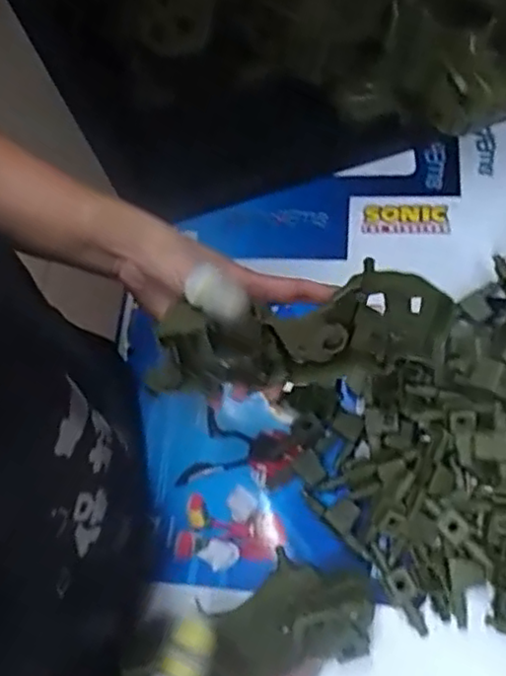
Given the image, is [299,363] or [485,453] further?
[485,453]

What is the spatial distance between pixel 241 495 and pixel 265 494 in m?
0.019

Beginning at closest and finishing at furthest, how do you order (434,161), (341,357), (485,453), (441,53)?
(341,357), (485,453), (441,53), (434,161)

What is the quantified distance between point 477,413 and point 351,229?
20.8 centimetres

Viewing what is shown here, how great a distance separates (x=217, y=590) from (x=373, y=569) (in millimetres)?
116

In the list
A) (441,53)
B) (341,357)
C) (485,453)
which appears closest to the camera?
(341,357)

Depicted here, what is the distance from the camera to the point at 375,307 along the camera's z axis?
428 millimetres

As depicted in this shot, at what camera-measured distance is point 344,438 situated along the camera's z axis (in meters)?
0.534

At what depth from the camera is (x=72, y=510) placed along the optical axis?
0.329 metres

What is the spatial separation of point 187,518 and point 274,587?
100mm

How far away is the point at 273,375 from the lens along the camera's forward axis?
419mm

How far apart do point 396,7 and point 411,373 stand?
12.10 inches

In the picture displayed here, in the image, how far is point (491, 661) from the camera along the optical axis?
1.535 ft

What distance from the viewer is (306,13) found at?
1.753 feet

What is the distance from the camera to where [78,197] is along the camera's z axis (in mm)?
424

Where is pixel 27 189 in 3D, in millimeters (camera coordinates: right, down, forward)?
(-146, -95, 426)

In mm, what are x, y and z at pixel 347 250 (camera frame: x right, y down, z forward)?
(87, -81, 608)

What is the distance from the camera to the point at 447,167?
63.3 centimetres

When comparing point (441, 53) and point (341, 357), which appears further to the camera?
point (441, 53)

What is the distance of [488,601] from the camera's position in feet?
1.566

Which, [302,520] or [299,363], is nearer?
[299,363]

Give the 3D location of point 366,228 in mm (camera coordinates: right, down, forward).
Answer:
(105, -102, 615)

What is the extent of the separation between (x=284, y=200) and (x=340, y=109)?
10.0 centimetres
